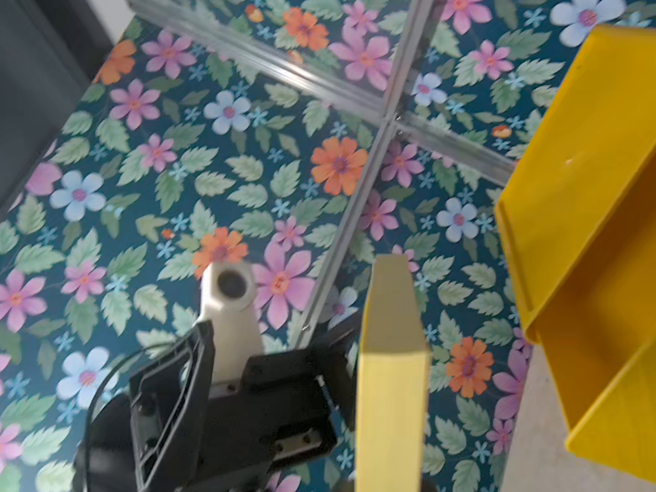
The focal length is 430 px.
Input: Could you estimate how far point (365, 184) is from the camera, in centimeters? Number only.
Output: 81.7
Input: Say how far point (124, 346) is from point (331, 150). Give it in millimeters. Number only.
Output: 489
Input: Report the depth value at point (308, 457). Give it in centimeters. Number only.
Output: 26.3
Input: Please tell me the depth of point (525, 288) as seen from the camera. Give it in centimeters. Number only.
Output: 29.9
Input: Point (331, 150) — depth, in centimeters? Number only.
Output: 84.9
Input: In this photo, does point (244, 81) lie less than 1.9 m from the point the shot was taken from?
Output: Yep.
